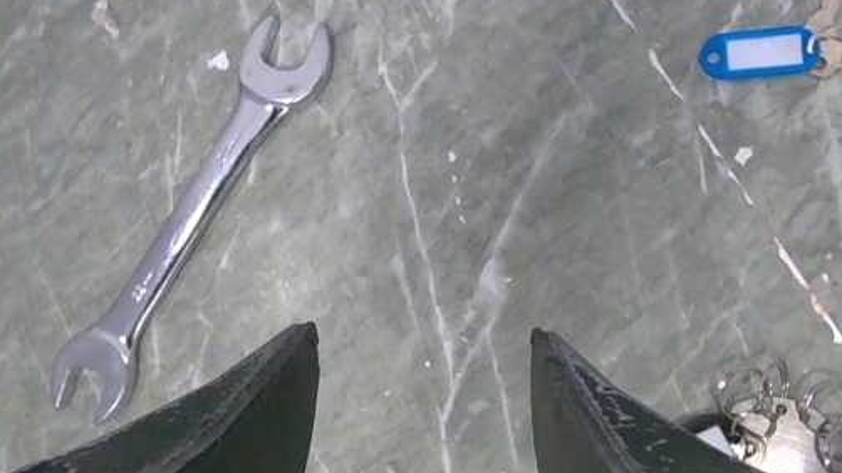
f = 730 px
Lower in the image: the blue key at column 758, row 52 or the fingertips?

In the image, the fingertips appear lower than the blue key at column 758, row 52.

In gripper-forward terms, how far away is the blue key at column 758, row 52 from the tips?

18.4 cm forward.

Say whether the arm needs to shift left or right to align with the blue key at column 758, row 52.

Right, that's it.

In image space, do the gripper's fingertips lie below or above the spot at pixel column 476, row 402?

In the photo, the gripper's fingertips are above the spot at pixel column 476, row 402.

